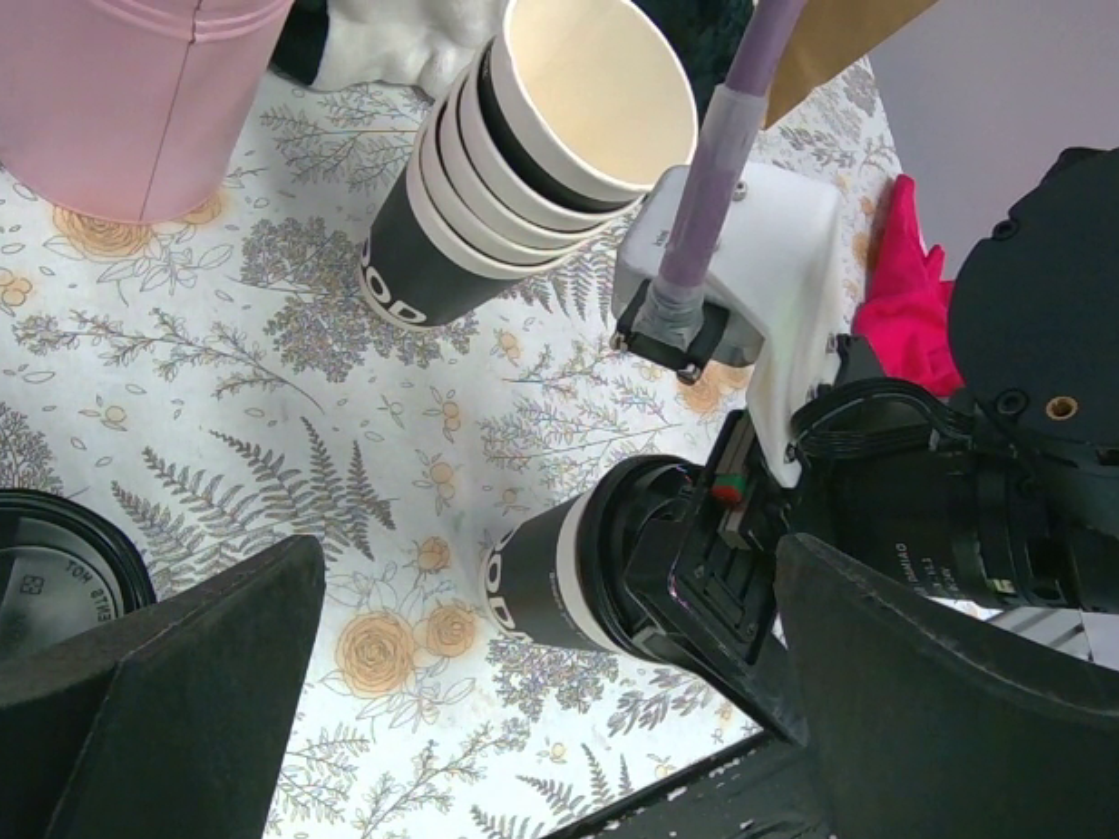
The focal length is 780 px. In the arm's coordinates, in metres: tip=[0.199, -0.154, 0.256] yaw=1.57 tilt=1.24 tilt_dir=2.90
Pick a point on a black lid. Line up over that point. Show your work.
Black lid: pixel (8, 569)
Where the gripper would land: (246, 617)
Error right in the image ≈ -0.090 m
Error up in the image ≈ 0.010 m
Image right, in the arm's axes = (cos(yaw), sin(yaw)) = (cos(1.57), sin(1.57)) = (0.001, 1.000)
Image up, in the arm's axes = (-sin(yaw), cos(yaw)) = (-1.000, 0.001)
Move = error right × image right + error up × image up = -0.090 × (0.001, 1.000) + 0.010 × (-1.000, 0.001) = (-0.010, -0.090) m
New position = tip + move = (0.199, -0.154) + (-0.010, -0.090) = (0.189, -0.244) m
Distance to move = √((-0.010)² + (-0.090)²) = 0.091 m
Lined up already (within 0.02 m)? 0.091 ≥ 0.02, so no
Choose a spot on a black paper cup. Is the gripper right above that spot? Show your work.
Black paper cup: pixel (428, 279)
Where the gripper would land: (246, 617)
Error right in the image ≈ 0.050 m
Error up in the image ≈ 0.153 m
Image right, in the arm's axes = (cos(yaw), sin(yaw)) = (cos(1.57), sin(1.57)) = (0.001, 1.000)
Image up, in the arm's axes = (-sin(yaw), cos(yaw)) = (-1.000, 0.001)
Move = error right × image right + error up × image up = 0.050 × (0.001, 1.000) + 0.153 × (-1.000, 0.001) = (-0.153, 0.050) m
New position = tip + move = (0.199, -0.154) + (-0.153, 0.050) = (0.046, -0.104) m
Distance to move = √((-0.153)² + 0.050²) = 0.161 m
Lined up (within 0.02 m)? 0.161 ≥ 0.02, so no
